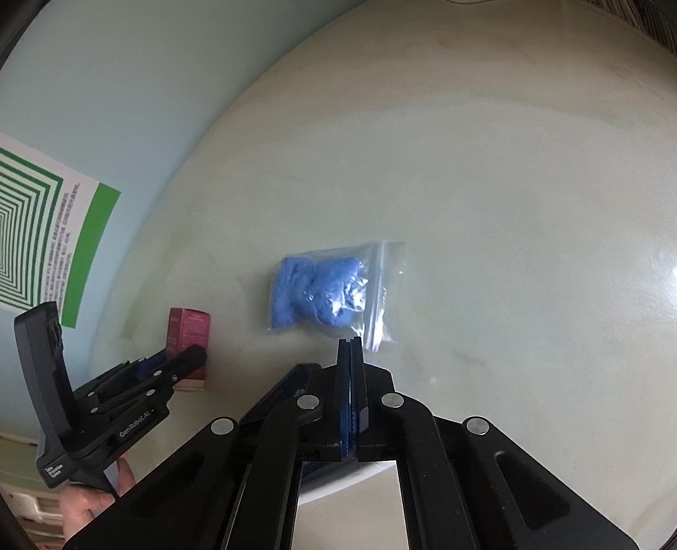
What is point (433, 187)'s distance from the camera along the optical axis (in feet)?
0.455

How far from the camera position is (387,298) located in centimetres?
13.7

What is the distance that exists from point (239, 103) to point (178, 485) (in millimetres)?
424

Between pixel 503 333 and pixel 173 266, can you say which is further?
pixel 173 266

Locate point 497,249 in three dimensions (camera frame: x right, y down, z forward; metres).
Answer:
(0.075, -0.013, 0.113)

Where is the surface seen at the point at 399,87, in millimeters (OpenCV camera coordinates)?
(46, -146, 172)

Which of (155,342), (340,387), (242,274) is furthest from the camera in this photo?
(155,342)

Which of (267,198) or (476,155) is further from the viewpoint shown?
(267,198)

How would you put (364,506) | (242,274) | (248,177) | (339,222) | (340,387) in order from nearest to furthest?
(340,387) → (364,506) → (339,222) → (242,274) → (248,177)

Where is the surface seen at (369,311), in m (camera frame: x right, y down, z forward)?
(0.015, 0.018, 0.136)

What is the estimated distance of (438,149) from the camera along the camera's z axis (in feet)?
0.467

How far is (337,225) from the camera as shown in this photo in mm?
166

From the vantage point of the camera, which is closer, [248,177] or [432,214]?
[432,214]

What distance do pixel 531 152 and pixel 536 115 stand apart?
0.111 feet

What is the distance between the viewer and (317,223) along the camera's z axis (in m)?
0.175

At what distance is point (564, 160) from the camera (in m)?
0.100

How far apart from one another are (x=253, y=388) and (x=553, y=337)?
179 mm

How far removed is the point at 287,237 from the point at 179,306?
6.08 inches

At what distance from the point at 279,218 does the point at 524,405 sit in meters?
0.192

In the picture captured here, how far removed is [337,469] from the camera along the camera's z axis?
11.6 cm

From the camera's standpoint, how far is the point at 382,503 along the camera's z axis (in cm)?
10.6

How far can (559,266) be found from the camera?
0.095m
